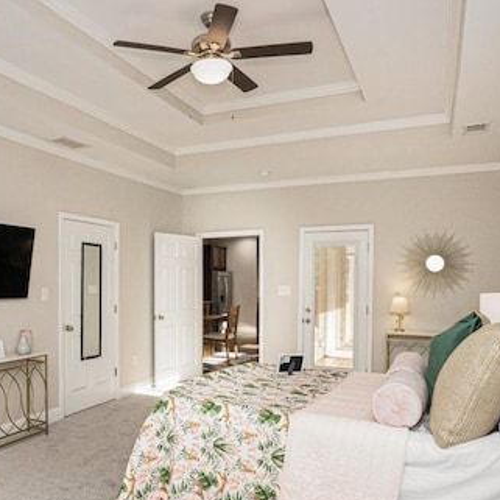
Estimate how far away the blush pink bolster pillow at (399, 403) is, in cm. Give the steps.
Edges: (399, 370), (398, 428)
Real size ≈ 25.4 cm
Size in the image = √((399 - 398)² + (428 - 370)²) = 58 px
Focal length ≈ 510 px
Distance from the camera = focal length · real size / size in the image = 510 · 25.4 / 58 = 223.3 cm
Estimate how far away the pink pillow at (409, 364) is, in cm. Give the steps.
Edges: (390, 365), (427, 365)
Real size ≈ 21.9 cm
Size in the image = 427 - 390 = 37 px
Distance from the camera = focal length · real size / size in the image = 510 · 21.9 / 37 = 301.9 cm
